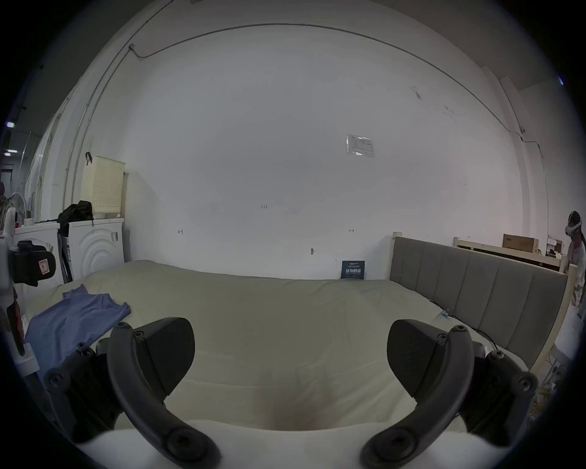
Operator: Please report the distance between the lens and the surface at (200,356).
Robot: Somewhere near 35.2 cm.
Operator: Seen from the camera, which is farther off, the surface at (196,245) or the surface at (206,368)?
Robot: The surface at (196,245), by depth.
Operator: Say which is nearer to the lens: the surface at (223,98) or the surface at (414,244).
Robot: The surface at (414,244) is closer to the camera.
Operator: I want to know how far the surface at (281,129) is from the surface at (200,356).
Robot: Best guess: 131.2 cm.
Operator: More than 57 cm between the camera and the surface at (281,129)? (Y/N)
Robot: Y
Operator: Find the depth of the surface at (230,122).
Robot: The depth is 105.8 cm.
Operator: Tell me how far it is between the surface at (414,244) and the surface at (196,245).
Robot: It's about 144.3 cm.
